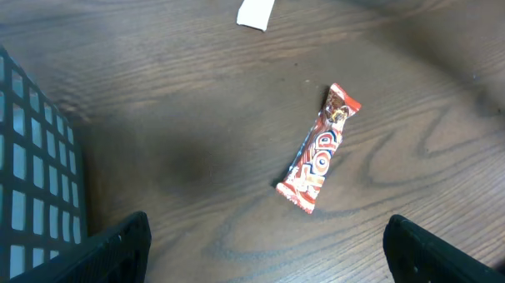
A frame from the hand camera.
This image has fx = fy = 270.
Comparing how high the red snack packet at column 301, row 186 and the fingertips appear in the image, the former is higher.
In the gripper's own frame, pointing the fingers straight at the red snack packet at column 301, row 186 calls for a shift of 4.1 cm right and 13.7 cm down.
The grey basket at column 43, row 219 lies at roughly 20.2 cm from the camera.
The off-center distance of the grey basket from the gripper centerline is 16.9 cm left.
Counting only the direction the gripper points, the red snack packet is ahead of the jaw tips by 20.6 cm.
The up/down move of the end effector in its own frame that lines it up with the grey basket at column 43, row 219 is 7.5 cm down.
